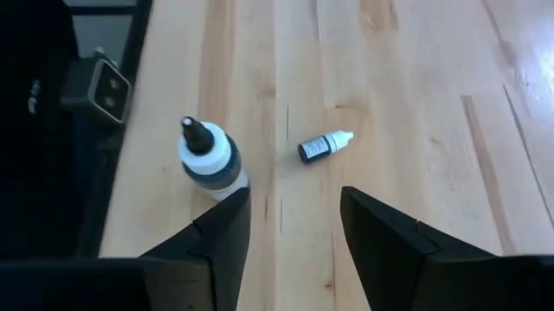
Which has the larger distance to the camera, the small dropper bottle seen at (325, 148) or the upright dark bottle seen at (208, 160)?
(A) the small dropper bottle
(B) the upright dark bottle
A
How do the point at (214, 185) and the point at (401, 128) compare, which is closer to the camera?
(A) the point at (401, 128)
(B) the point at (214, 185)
B
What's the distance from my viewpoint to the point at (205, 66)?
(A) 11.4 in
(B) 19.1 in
A
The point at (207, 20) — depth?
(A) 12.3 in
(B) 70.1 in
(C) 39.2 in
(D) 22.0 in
A
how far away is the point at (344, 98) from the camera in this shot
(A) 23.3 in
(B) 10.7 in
B
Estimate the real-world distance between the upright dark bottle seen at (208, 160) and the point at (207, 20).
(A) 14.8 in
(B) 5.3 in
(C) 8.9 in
C
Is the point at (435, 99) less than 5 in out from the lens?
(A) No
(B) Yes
A
